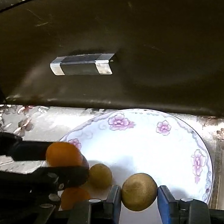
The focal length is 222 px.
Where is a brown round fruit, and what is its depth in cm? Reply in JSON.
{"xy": [139, 192], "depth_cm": 13.3}
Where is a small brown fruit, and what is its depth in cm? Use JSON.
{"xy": [100, 176], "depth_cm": 22.0}
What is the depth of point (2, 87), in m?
0.36
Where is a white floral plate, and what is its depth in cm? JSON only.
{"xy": [152, 141], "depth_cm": 25.4}
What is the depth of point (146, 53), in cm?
23.7
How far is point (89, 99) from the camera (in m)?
0.32
